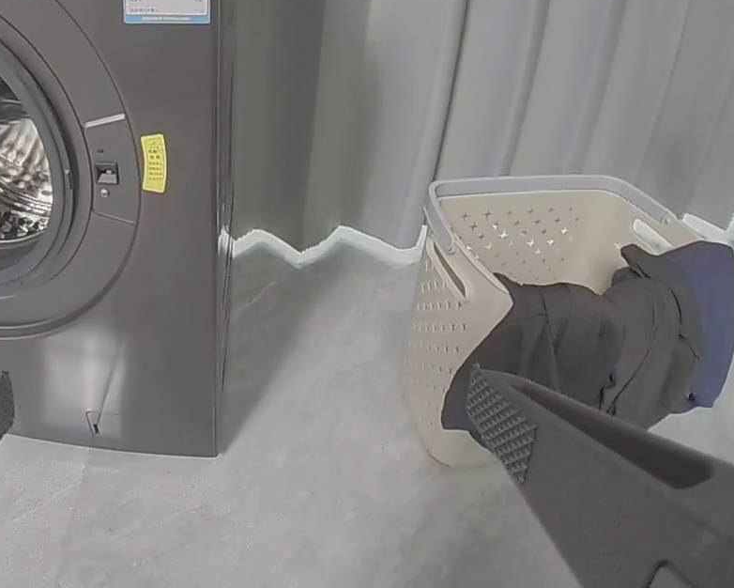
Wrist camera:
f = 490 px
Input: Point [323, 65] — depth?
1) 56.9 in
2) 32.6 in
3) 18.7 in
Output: 2
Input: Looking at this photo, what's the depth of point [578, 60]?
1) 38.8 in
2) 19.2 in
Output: 1
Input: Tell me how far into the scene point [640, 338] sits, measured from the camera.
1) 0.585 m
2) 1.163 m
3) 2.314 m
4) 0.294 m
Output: 1
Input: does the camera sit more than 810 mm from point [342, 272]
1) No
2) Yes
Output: 2
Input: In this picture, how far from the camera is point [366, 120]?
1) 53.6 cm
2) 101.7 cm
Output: 2
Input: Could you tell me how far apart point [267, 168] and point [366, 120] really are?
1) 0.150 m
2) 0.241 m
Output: 2
